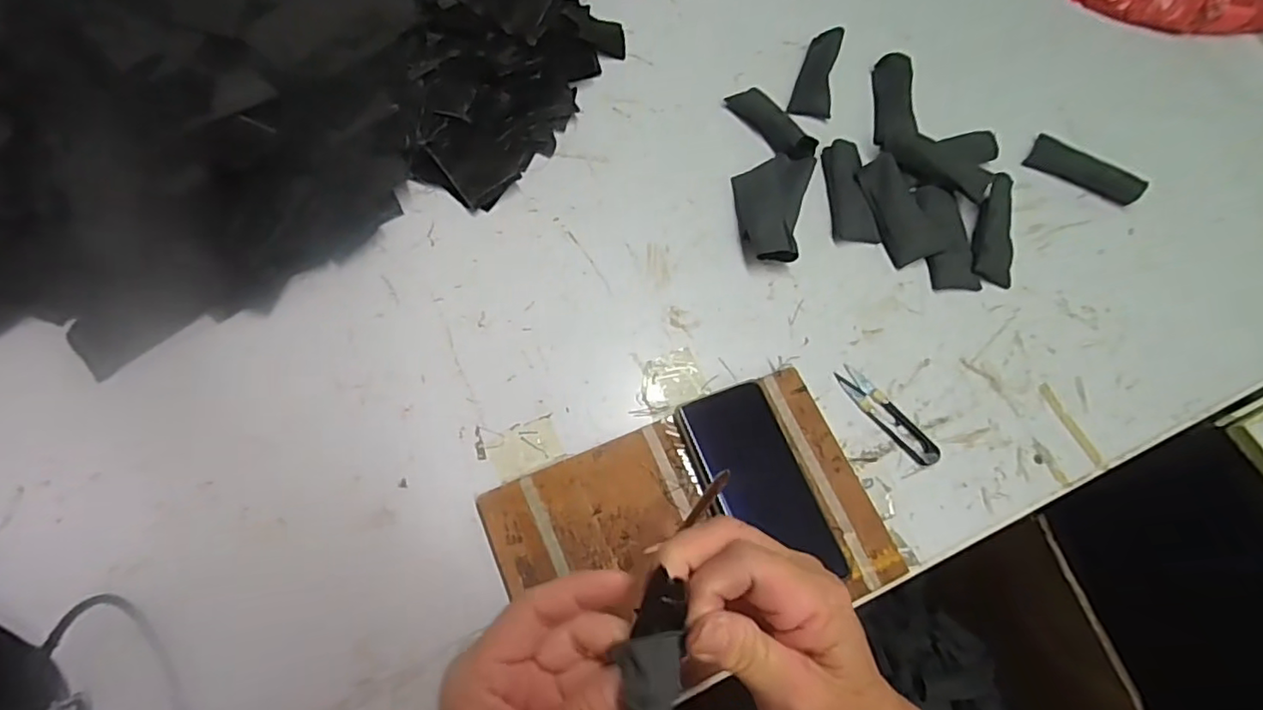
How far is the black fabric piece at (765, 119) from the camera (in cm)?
60.1
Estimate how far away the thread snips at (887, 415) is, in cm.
50.2
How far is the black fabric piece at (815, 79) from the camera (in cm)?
62.9
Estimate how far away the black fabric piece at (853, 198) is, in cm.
57.5
